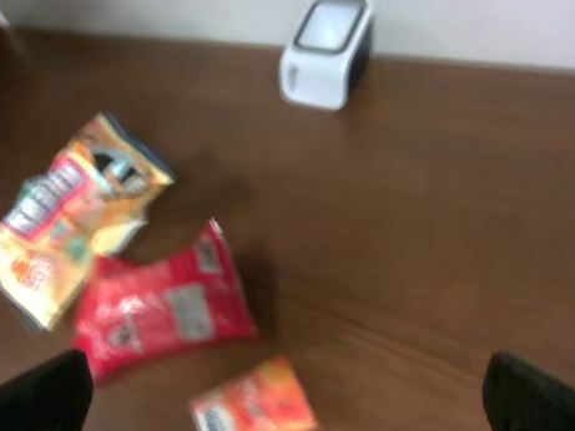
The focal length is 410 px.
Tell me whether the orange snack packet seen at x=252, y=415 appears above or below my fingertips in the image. below
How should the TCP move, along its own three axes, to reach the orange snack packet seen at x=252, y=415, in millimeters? left 23, then down 163, then forward 124
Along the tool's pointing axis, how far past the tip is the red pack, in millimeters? 193
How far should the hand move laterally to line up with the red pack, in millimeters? left 102
